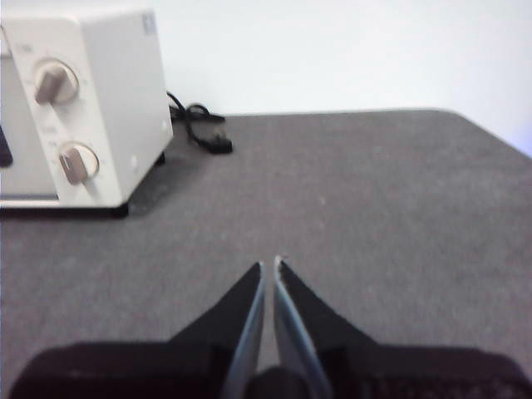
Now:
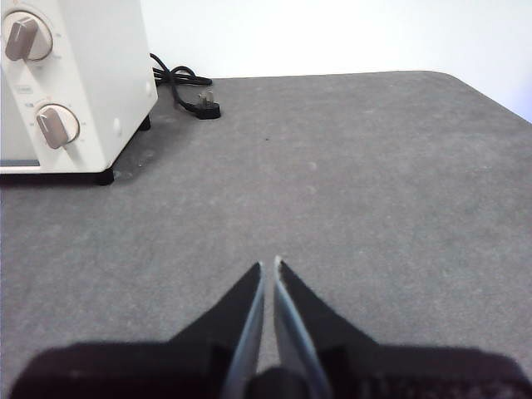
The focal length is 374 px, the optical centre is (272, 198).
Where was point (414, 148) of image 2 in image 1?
[421, 185]
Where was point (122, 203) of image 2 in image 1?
[136, 236]
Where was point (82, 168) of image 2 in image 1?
[99, 203]
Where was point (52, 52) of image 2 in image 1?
[78, 97]
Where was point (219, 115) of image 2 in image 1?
[230, 151]
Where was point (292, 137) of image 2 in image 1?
[301, 173]
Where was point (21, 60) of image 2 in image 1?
[48, 104]
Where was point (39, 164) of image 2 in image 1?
[58, 199]
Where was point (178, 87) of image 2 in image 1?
[192, 124]
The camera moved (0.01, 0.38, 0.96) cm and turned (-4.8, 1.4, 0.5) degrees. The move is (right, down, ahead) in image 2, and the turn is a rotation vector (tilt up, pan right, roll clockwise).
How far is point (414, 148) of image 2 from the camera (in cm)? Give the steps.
Match in image 1: (421, 185)
Lens distortion: small
Without the rotation = (421, 185) rotated by (4.8, -1.4, -0.5) degrees = (411, 152)
Parallax in y = 152 − 148 = 4 px, too small to triangulate
Depth by eye ≈ 47.8 cm
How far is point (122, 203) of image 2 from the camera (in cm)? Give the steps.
Match in image 1: (136, 236)
Lens distortion: small
Without the rotation = (136, 236) rotated by (4.8, -1.4, -0.5) degrees = (126, 206)
Parallax in x = 126 − 122 = 4 px, too small to triangulate
Depth by eye ≈ 37.5 cm
